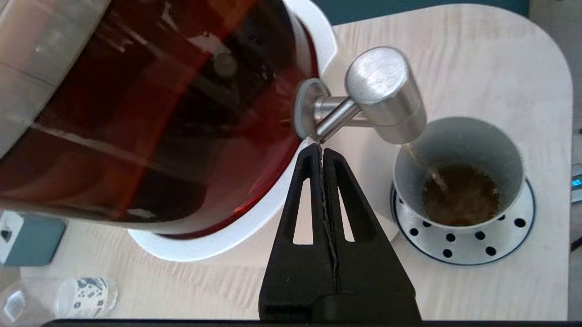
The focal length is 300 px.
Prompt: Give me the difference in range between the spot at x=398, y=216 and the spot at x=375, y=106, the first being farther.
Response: 19 cm

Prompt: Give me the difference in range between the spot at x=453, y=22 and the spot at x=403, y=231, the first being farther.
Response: 10 cm

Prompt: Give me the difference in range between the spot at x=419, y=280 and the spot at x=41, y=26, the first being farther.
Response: 22 cm

